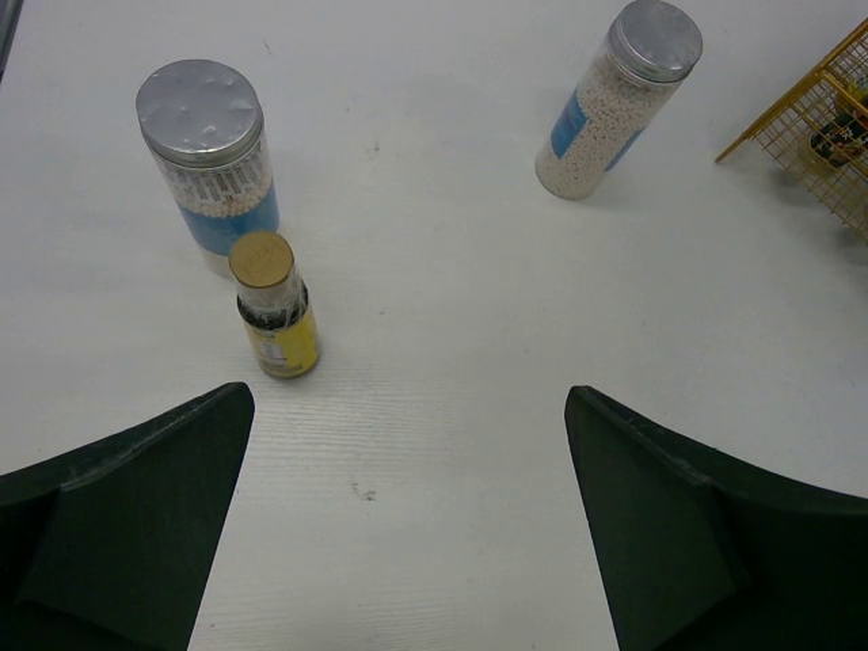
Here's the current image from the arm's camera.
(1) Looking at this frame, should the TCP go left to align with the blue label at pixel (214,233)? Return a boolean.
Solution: true
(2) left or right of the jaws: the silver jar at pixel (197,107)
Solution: left
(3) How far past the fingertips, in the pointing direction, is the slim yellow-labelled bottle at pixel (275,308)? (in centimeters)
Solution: roughly 9 cm
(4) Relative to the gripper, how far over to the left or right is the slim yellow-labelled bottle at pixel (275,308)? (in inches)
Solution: 3 in left
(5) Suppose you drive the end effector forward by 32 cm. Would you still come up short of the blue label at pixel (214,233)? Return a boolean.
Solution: false
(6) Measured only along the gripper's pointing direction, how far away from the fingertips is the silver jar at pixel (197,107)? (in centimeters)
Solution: roughly 16 cm
